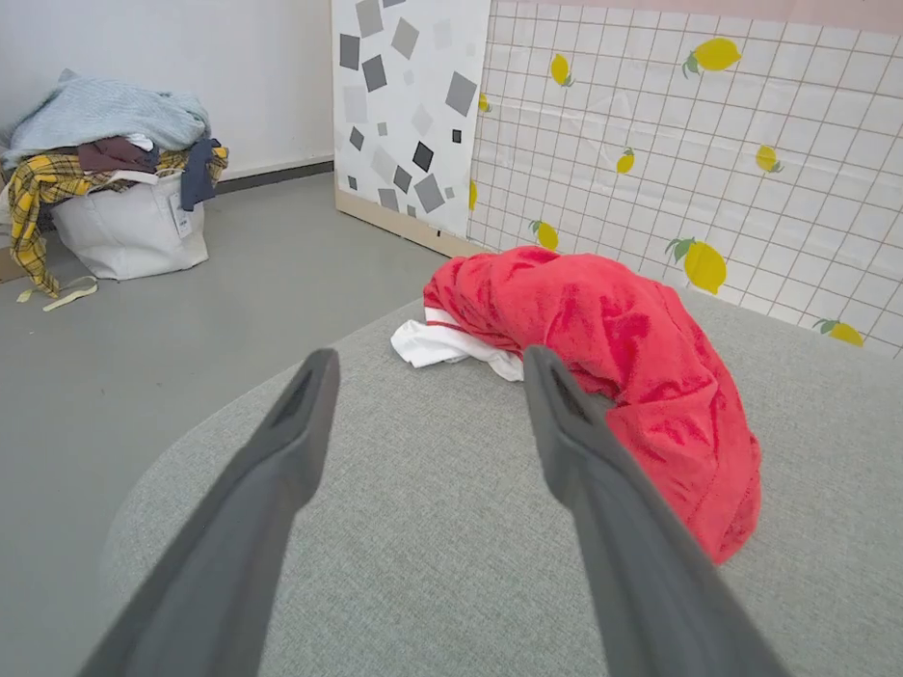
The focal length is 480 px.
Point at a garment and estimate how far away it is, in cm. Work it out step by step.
Location: (92, 109)
Endpoints: (18, 123), (199, 103)
Apparent size = √((199 - 18)² + (123 - 103)²) = 182 px
Actual size ≈ 40.7 cm
Distance from the camera = focal length · actual size / apparent size = 480 · 40.7 / 182 = 107.3 cm
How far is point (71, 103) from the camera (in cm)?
103.6
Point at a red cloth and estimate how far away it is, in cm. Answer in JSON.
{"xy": [524, 297], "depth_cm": 31.2}
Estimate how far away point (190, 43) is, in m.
1.464
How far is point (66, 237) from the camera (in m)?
1.160
